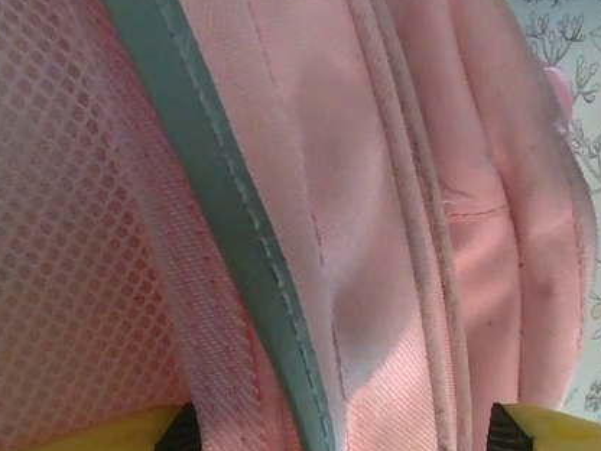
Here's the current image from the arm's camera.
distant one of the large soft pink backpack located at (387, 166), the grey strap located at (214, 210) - the large soft pink backpack
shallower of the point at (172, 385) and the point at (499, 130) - the point at (172, 385)
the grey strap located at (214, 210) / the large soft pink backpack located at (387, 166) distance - 45 millimeters
